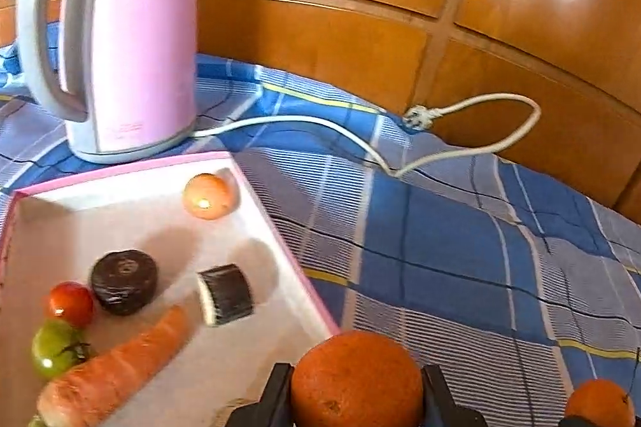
(1) Would denying that the carrot is to the left of the cut roll be a mistake?
A) yes B) no
Solution: A)
(2) In standard image pixel coordinates, would the check x(the cut roll) > x(the red tomato @ (70,303)) pass?
A) yes B) no
Solution: A)
(3) Suppose the red tomato @ (70,303) gets nudged to the left in the picture; would it end up more centred?
A) yes B) no
Solution: B)
(4) If the image centre were the origin and the x-axis pointed left, would the pink kettle's x value be positive or negative?
A) positive B) negative
Solution: A)
